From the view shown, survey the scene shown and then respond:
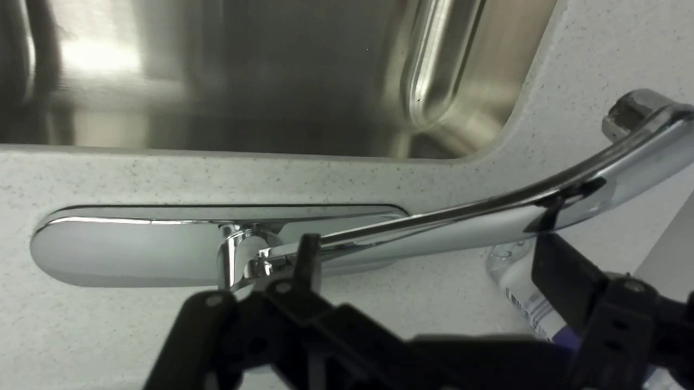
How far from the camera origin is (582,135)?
1.056 feet

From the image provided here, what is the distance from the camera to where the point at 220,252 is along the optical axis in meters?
0.26

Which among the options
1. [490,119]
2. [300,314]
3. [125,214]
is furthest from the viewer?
[490,119]

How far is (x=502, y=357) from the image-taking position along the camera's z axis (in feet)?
0.29

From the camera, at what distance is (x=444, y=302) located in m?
0.37

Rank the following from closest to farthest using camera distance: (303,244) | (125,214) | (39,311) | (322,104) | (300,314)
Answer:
(300,314)
(303,244)
(125,214)
(39,311)
(322,104)

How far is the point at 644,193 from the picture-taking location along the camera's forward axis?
1.241 ft

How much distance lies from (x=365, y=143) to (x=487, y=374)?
31.6 cm

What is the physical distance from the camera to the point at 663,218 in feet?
1.35

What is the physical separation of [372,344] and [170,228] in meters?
0.20

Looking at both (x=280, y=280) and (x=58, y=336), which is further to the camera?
(x=58, y=336)

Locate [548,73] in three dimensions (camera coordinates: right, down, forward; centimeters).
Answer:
(14.3, -8.7, 28.5)

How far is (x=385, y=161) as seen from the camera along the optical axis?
0.909 feet

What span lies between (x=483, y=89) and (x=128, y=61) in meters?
0.31

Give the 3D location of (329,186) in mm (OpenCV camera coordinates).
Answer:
(-13, -6, 273)

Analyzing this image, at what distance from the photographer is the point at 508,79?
321 mm

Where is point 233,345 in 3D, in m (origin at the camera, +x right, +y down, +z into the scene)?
(-0.030, 0.040, 0.105)

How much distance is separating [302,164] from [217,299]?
16.0 centimetres

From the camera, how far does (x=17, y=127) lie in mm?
259

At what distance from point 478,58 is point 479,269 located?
0.629 ft

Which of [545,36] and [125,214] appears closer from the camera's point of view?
[125,214]

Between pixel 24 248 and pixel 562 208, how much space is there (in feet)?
0.97

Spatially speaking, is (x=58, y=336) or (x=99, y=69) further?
(x=99, y=69)
